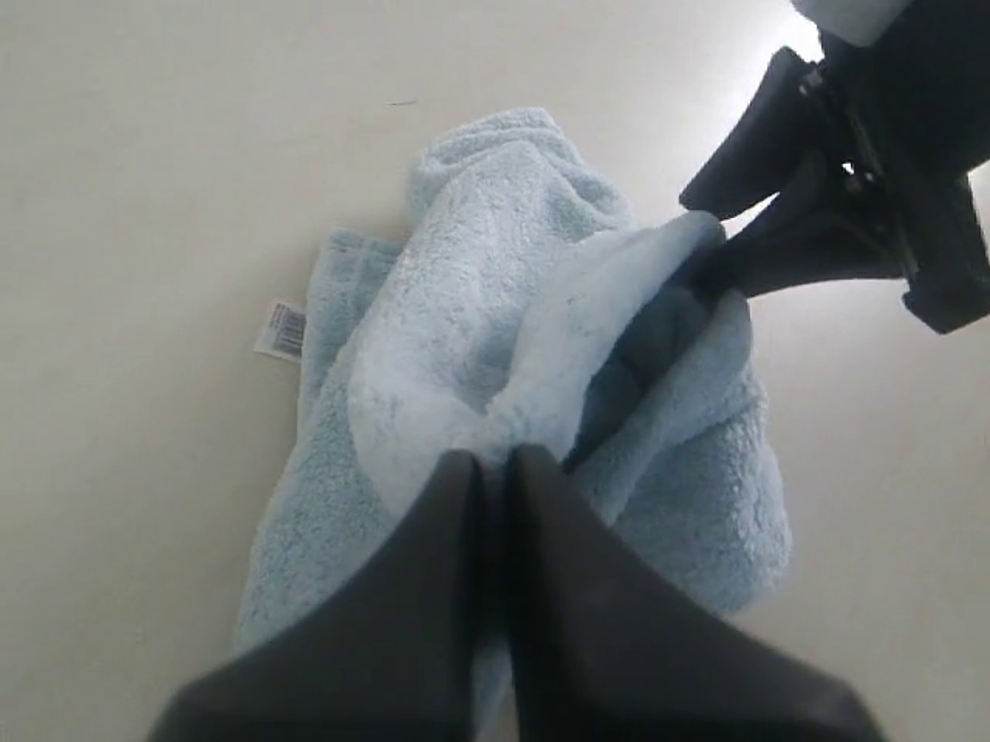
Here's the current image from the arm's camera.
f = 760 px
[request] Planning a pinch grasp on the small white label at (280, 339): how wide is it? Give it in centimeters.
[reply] 1.6 centimetres
